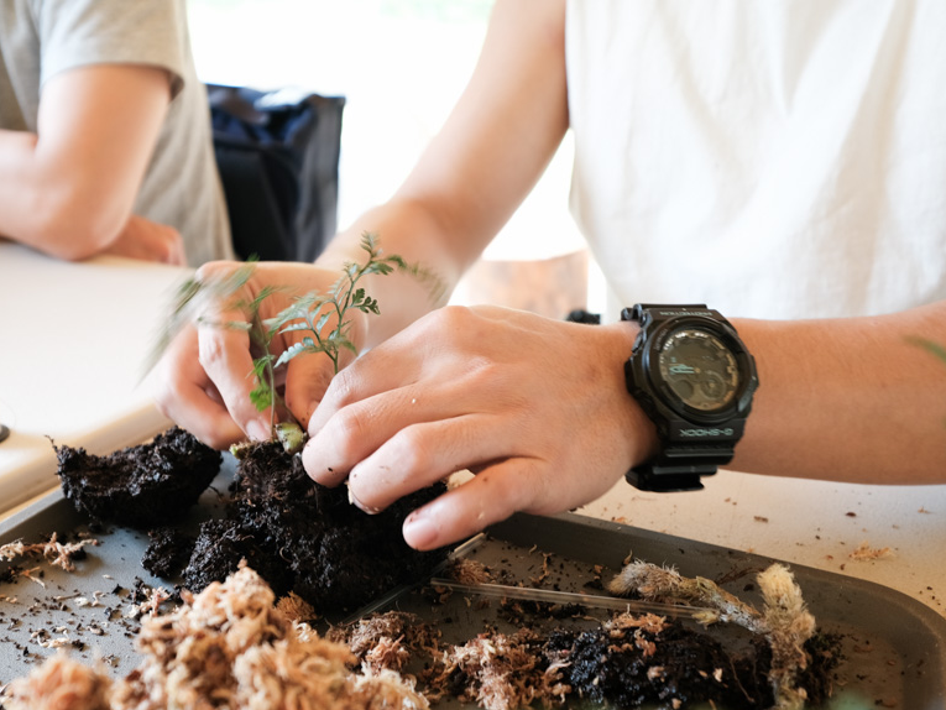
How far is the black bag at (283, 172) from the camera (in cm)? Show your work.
Edges: (276, 90), (276, 260)
True size ~ 15.0 cm
Size in pixels = 260 - 90 = 170 px
Focal length ~ 1070 px
Distance = focal length * true size / size in pixels = 1070 * 15.0 / 170 = 94.4 cm
